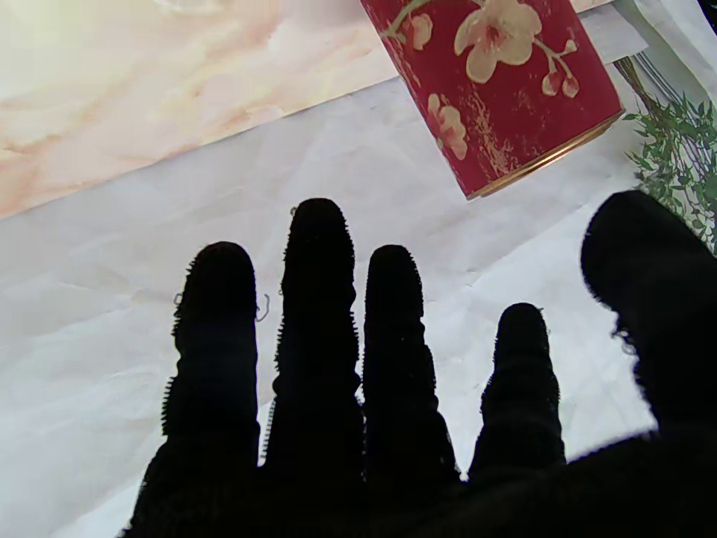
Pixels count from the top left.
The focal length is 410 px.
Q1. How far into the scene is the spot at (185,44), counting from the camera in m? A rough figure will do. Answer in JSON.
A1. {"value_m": 0.24}

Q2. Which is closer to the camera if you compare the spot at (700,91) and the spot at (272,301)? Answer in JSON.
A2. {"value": "spot at (272,301)"}

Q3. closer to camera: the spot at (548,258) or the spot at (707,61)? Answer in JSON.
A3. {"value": "spot at (548,258)"}

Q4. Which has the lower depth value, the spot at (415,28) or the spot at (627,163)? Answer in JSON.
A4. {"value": "spot at (415,28)"}

